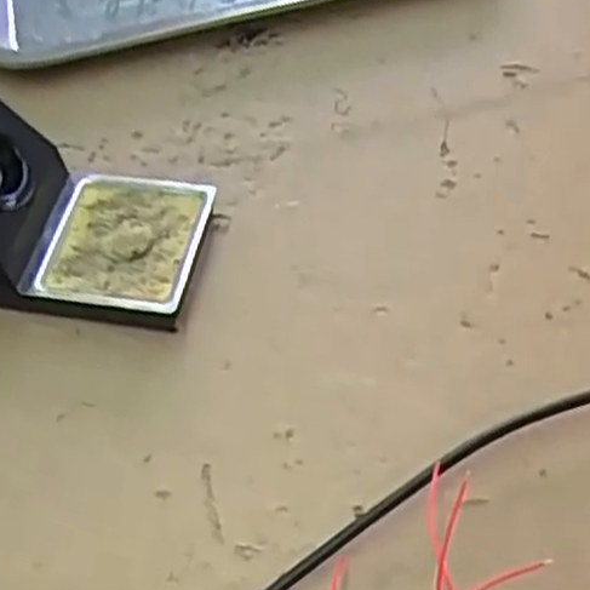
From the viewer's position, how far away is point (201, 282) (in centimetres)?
42.7

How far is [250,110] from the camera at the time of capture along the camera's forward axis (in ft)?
1.594

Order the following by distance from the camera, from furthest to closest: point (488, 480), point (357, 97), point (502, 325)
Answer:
point (357, 97)
point (502, 325)
point (488, 480)

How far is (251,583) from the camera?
351 millimetres

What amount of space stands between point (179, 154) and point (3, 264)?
0.372 feet

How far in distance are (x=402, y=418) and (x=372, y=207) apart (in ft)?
0.358

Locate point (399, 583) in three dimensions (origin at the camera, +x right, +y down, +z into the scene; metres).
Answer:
(0.037, 0.103, 0.346)

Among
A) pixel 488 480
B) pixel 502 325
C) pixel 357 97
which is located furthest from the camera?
pixel 357 97

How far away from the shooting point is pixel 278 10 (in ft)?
1.659

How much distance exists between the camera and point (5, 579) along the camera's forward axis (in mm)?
363

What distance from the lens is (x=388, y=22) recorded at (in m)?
0.505

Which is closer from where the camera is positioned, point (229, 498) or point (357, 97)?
point (229, 498)

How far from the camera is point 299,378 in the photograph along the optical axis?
0.396m

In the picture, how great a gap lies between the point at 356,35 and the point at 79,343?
0.222 metres

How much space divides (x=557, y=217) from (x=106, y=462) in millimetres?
223

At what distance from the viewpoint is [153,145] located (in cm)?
47.9

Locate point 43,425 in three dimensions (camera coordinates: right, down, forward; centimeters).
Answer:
(-10.4, 5.4, 39.8)

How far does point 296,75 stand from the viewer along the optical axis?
494 millimetres

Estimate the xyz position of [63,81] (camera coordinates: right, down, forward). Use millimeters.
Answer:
(-122, -112, 499)

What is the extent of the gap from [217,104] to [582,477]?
0.258m

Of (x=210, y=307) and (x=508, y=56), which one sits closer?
(x=210, y=307)

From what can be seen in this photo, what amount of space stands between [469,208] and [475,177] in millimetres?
19
